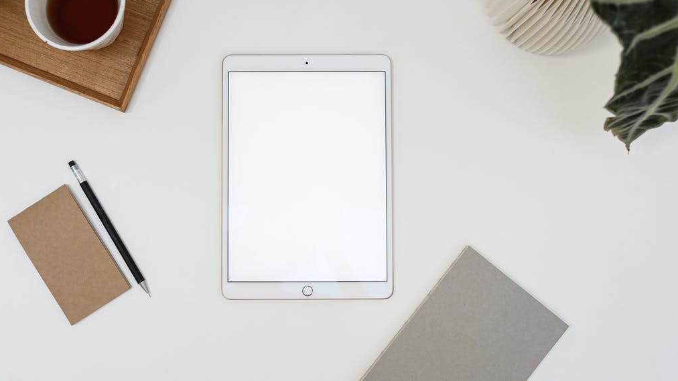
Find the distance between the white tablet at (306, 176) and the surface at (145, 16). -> Going straight from the white tablet at (306, 176) to the surface at (145, 16) covers 22.9 centimeters.
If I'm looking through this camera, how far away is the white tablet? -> In camera coordinates, the white tablet has a depth of 63.0 centimeters.
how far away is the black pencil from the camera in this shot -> In camera coordinates, the black pencil has a depth of 62.3 centimeters.
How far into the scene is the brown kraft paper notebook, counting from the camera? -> The brown kraft paper notebook sits 62.6 centimeters from the camera.
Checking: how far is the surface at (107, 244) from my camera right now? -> The surface at (107, 244) lies at roughly 63.1 centimeters from the camera.
